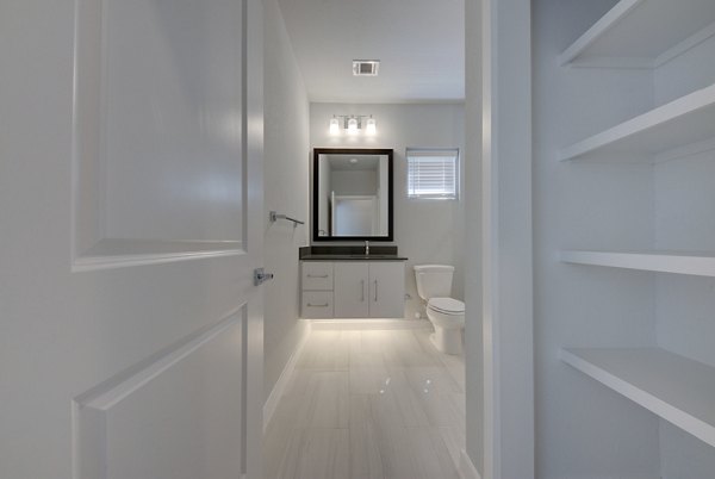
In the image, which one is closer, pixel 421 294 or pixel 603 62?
pixel 603 62

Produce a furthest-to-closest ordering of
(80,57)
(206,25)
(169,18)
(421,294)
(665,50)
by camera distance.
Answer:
(421,294) > (665,50) > (206,25) > (169,18) > (80,57)

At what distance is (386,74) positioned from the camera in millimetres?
2750

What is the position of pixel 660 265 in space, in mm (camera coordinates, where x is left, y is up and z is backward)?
(-696, -59, -707)

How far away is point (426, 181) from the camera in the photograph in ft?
10.9

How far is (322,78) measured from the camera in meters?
2.82

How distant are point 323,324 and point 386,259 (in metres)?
1.05

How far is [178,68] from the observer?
586 mm

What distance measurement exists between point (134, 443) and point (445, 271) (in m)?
2.90

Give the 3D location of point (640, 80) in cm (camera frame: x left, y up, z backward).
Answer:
(-98, 55, -106)

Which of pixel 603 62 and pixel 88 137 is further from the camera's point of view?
pixel 603 62

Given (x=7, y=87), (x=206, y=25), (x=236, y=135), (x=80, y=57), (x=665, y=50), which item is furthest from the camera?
(x=665, y=50)

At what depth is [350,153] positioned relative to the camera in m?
3.28

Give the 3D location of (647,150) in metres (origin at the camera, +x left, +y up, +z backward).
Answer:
(-0.95, 0.29, -1.01)

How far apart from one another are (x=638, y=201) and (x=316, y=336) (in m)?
2.71

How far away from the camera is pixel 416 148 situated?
3.33m

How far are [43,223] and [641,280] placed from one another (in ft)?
4.98

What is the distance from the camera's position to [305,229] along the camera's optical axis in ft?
10.2

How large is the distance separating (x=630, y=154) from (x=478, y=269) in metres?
0.62

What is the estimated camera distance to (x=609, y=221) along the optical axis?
41.9 inches

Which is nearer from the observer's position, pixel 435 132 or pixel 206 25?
pixel 206 25

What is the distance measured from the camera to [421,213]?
3322 mm

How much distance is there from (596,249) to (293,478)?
1.47 m
